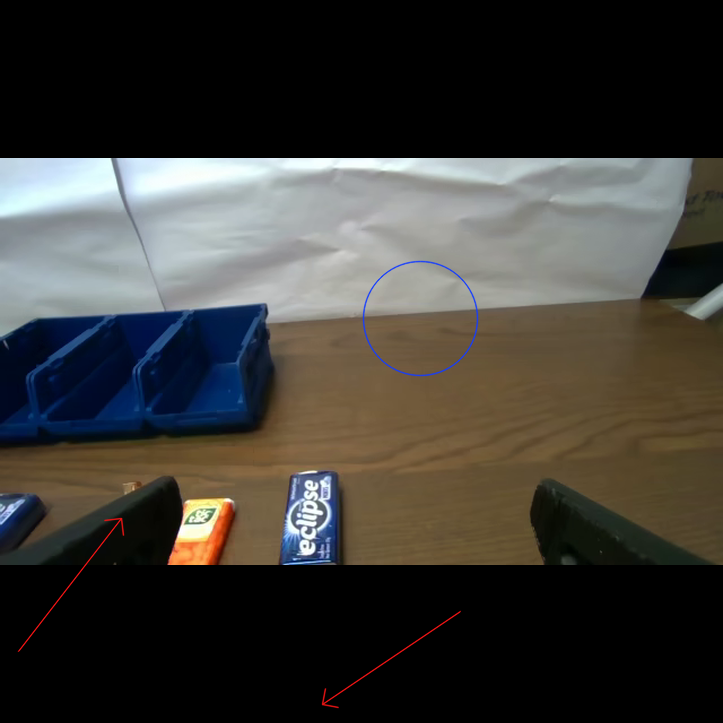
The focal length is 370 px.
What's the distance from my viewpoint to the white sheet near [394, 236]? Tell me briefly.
Depth: 0.556 m.
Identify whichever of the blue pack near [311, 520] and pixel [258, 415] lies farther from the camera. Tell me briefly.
Pixel [258, 415], it's more distant.
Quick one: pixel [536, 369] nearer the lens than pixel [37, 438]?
No.
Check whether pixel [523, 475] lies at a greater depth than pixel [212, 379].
No.
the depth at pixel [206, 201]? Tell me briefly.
The camera is 0.515 m from pixel [206, 201].
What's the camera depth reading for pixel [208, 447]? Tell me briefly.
About 0.367 m from the camera.
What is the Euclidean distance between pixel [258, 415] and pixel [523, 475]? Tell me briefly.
They're about 0.260 m apart.
